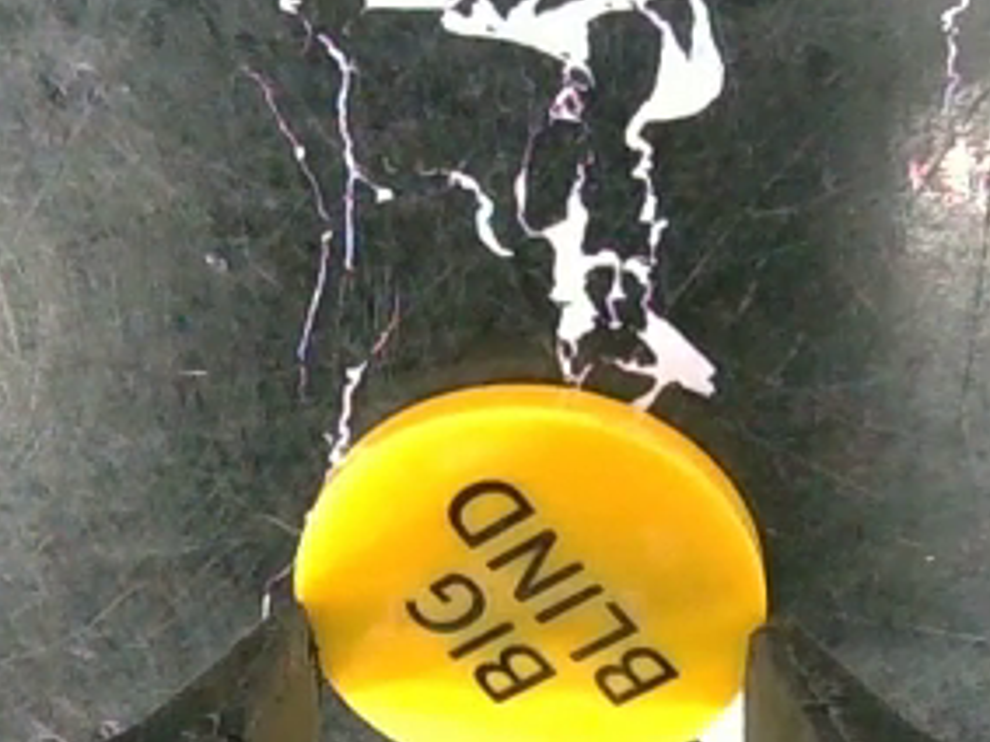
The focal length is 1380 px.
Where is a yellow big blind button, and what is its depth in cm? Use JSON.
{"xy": [529, 579], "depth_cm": 14.2}
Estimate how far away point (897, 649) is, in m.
0.153
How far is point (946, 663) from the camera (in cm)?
15.3
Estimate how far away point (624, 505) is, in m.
0.138
